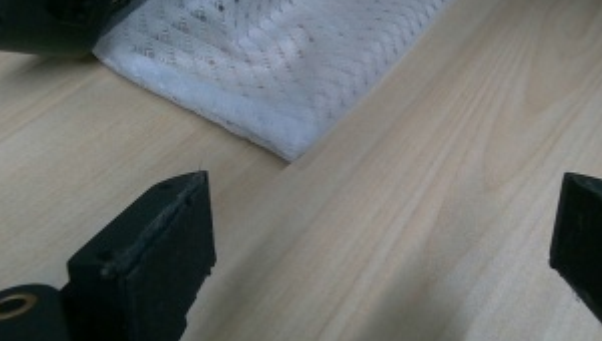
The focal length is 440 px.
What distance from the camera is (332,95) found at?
151mm

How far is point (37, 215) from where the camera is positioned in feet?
0.406

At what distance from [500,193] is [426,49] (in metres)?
0.064

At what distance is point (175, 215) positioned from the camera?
7.5 cm

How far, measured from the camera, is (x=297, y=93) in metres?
0.150

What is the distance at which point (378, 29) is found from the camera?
16.8 centimetres

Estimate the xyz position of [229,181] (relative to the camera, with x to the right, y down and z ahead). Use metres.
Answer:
(-0.021, 0.003, 0.133)

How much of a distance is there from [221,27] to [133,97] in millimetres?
38

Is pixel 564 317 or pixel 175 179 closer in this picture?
pixel 175 179

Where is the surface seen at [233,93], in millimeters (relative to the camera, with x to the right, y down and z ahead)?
(-22, -25, 146)

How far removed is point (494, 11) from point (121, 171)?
0.160 m

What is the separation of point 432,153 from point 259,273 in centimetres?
6.9

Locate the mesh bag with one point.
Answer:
(310, 31)

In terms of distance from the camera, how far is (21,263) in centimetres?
11.7

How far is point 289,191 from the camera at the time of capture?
0.435ft

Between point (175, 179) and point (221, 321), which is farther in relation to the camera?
point (221, 321)

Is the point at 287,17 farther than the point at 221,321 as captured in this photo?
Yes

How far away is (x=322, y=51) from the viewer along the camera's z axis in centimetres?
16.0
